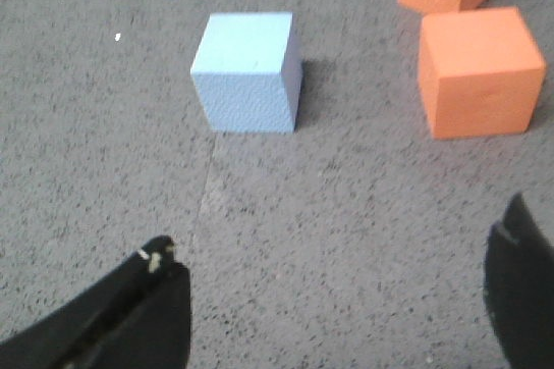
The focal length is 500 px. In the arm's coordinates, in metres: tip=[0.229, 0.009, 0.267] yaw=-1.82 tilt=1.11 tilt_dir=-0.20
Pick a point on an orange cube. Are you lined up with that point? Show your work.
Orange cube: at (481, 58)
Going straight down, the gripper lands: below the image
Gap right in the image: about 0.082 m
Gap up in the image: about 0.180 m
Image right, in the arm's axes = (cos(yaw), sin(yaw)) = (cos(-1.82), sin(-1.82)) = (-0.247, -0.969)
Image up, in the arm's axes = (-sin(yaw), cos(yaw)) = (0.969, -0.247)
Move = gap right * image right + gap up * image up = 0.082 * (-0.247, -0.969) + 0.180 * (0.969, -0.247) = (0.154, -0.124) m
New position = tip + move = (0.229, 0.009) + (0.154, -0.124) = (0.383, -0.115) m
Distance to move = sqrt(0.154^2 + (-0.124)^2) = 0.198 m
Lined up (within 0.02 m)? 0.198 >= 0.02, so no
